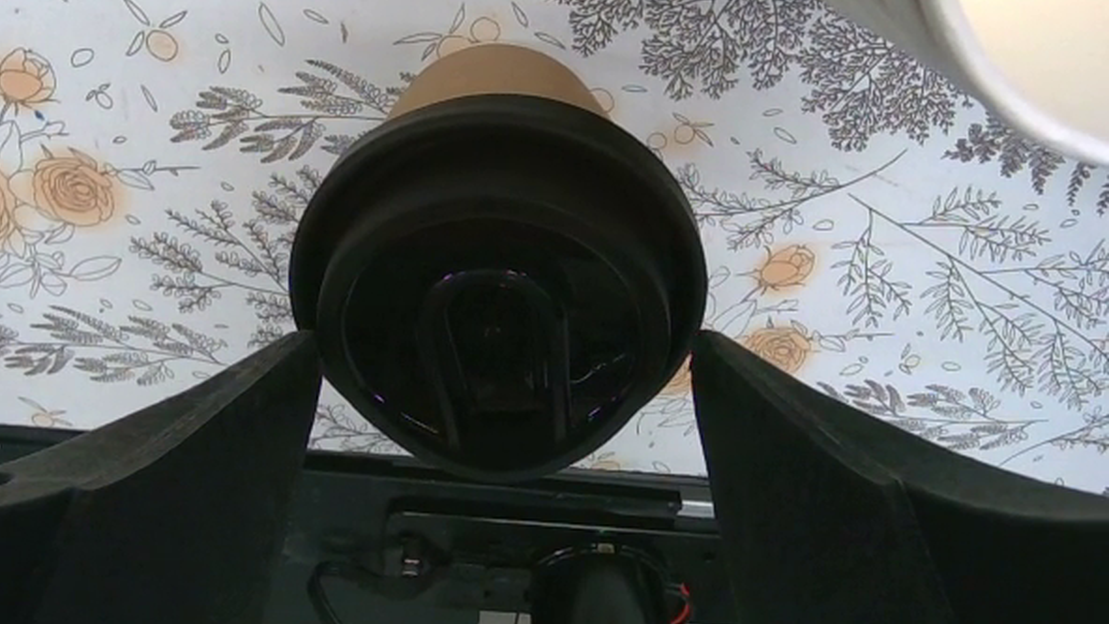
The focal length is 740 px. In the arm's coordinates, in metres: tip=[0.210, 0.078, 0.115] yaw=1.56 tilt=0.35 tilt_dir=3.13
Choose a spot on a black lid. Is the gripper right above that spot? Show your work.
Black lid: pixel (499, 274)
Spot straight below the gripper: (503, 348)
Error right in the image ~ -0.001 m
Error up in the image ~ 0.022 m
Image right, in the arm's axes = (cos(yaw), sin(yaw)) = (cos(1.56), sin(1.56)) = (0.011, 1.000)
Image up, in the arm's axes = (-sin(yaw), cos(yaw)) = (-1.000, 0.011)
Move = error right * image right + error up * image up = -0.001 * (0.011, 1.000) + 0.022 * (-1.000, 0.011) = (-0.022, -0.001) m
Target = tip + move = (0.210, 0.078) + (-0.022, -0.001) = (0.188, 0.077) m
Length of the move = sqrt((-0.022)**2 + (-0.001)**2) = 0.022 m
Lined up (within 0.02 m)? 0.022 >= 0.02, so no
